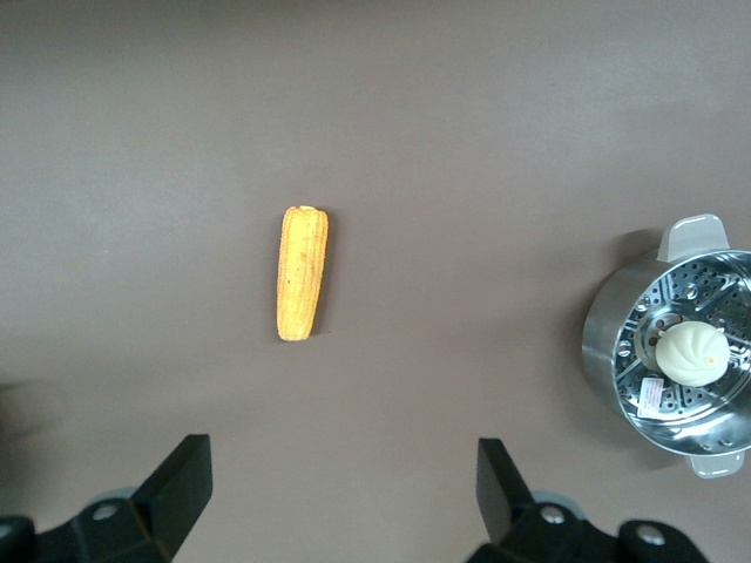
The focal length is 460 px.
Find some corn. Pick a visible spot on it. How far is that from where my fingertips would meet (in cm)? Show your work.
Where the fingertips would meet: pixel (348, 448), depth: about 16.4 cm
Corn: pixel (306, 223), depth: about 50.0 cm
Forward = object depth - fingertip depth = 50.0 - 16.4 = 33.6 cm
Right of the fingertips: about -6.8 cm
Down from the fingertips: about -12.6 cm
Total distance = sqrt(forward^2 + right^2 + down^2) = sqrt(33.6^2 + (-6.8)^2 + (-12.6)^2) = 36.5 cm
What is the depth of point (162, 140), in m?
0.523
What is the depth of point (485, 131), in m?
0.530
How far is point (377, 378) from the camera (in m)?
0.577
